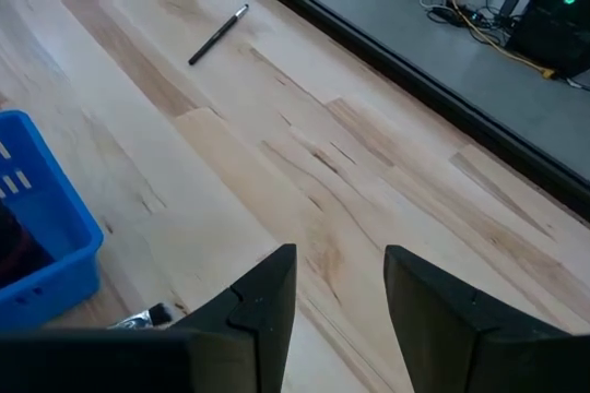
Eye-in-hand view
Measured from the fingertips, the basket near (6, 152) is 22.4 centimetres away.
